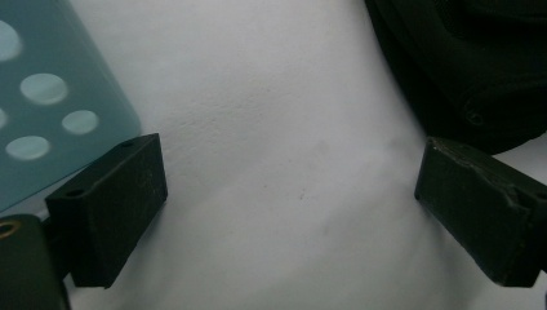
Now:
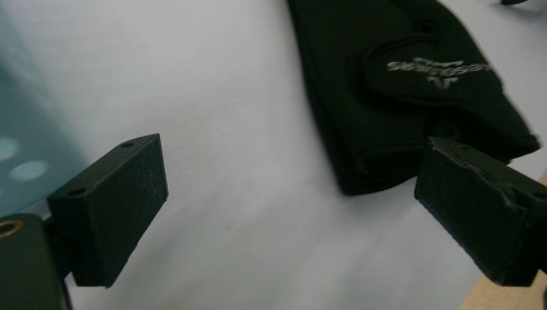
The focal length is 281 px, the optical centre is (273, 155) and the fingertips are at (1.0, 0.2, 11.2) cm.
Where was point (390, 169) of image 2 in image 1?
[510, 122]
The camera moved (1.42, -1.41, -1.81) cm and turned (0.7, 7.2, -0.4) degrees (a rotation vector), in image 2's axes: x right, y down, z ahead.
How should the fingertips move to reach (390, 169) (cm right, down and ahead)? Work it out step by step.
Same point in image 1: (510, 122)
Lens distortion: small
Without the rotation = (510, 122) rotated by (-0.7, -7.2, 0.4) degrees = (455, 130)
Parallax in x = 455 - 390 = 65 px
Pixels from centre = 455 - 273 = 182 px
Depth = (focal length * move right - pixels from centre * move ahead) / parallax = (281 * 1.42 - 182 * (-1.81)) / 65 = (399.02 - (-329.42)) / 65 = 728.44 / 65 = 11.2 cm
Right of the camera = (x - centre x) * depth / focal length = (390 - 273) * 11.2 / 281 = 4.7 cm
Down from the camera = (y - centre y) * depth / focal length = (169 - 155) * 11.2 / 281 = 0.6 cm
Offset = (right, down, depth) - fingertips = (4.7, 0.6, 11.2) - (1.0, 0.2, 11.2) = (3.7, 0.4, 0.0) cm
Between the fingers? maybe
